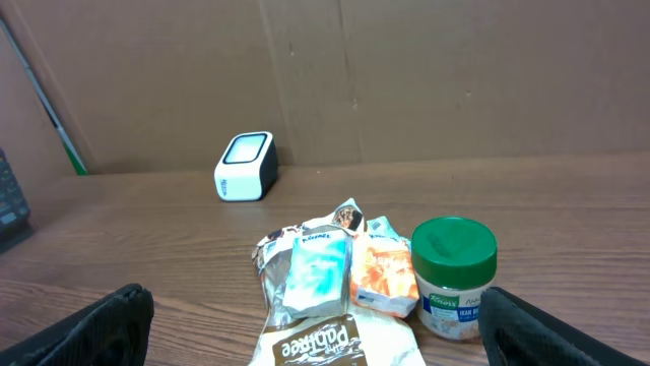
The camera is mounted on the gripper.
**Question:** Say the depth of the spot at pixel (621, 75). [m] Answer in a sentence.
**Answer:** The estimated depth of the spot at pixel (621, 75) from the camera is 0.460 metres.

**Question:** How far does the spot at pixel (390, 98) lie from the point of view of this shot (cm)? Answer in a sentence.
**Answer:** The camera is separated from the spot at pixel (390, 98) by 57.5 centimetres.

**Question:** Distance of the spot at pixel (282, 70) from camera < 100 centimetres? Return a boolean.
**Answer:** True

